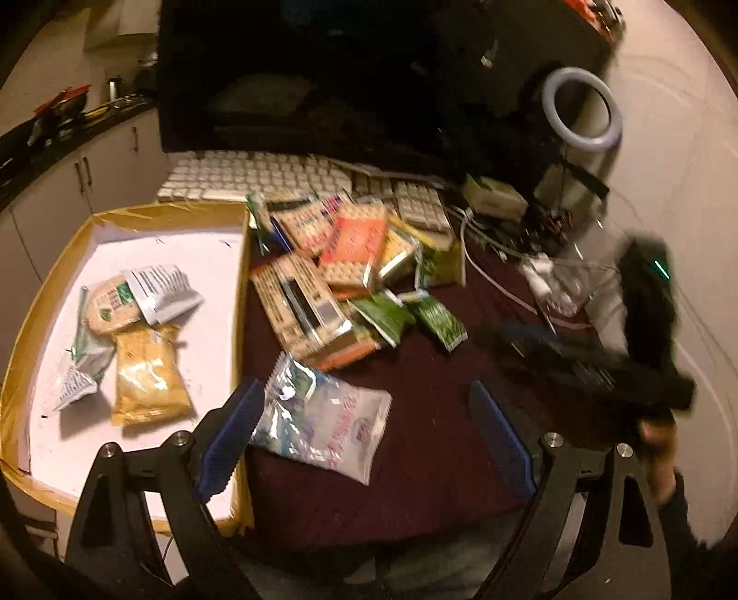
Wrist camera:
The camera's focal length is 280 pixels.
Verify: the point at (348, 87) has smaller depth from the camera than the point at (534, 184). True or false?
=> True
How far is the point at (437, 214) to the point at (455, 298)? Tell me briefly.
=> My estimate is 151mm.
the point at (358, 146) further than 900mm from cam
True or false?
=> False
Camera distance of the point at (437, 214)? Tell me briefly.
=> About 393mm from the camera.
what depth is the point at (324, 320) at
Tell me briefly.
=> That's 212mm.
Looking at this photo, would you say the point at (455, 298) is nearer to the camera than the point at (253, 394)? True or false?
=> False
